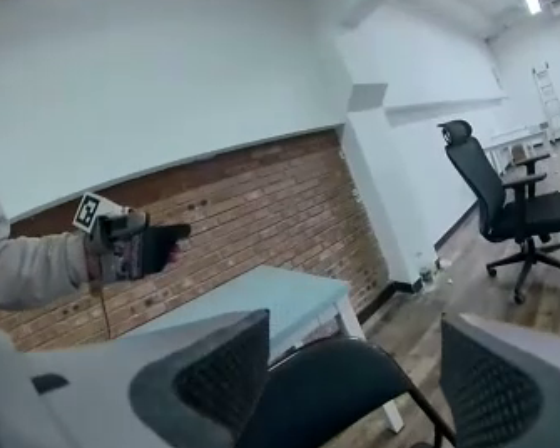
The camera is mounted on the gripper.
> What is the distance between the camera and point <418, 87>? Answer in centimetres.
Depth: 221.3 centimetres.
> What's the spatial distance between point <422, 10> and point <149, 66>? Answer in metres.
Somewhere around 3.883 metres.
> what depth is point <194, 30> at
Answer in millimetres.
Somewhere near 1310 millimetres.
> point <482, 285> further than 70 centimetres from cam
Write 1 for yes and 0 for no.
1
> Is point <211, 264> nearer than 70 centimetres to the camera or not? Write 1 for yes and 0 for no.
0
